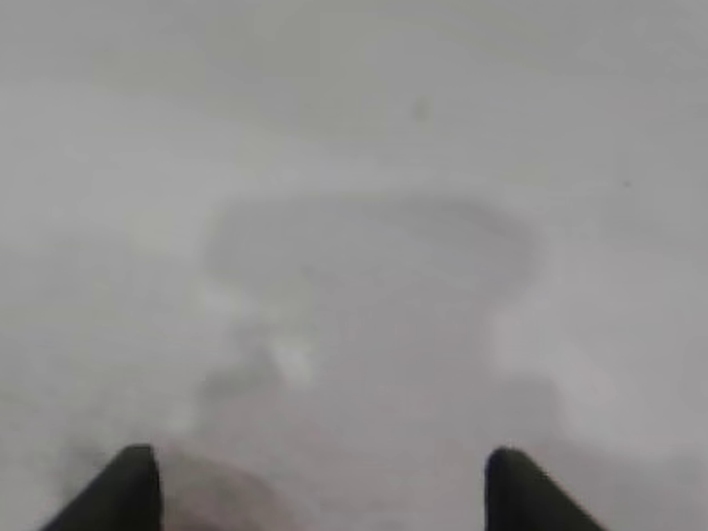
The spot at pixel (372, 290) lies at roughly 23.5 centimeters from the camera.
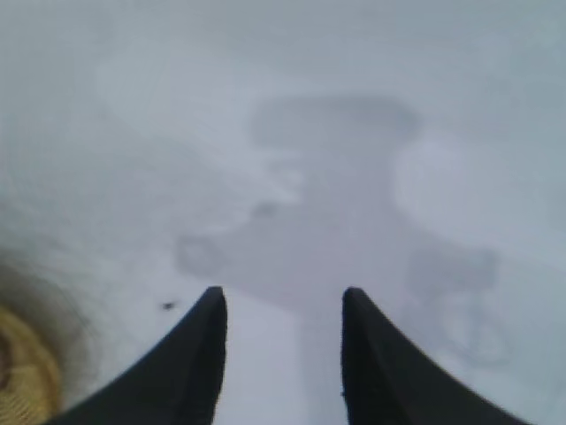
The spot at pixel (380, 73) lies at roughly 22.6 centimeters from the camera.
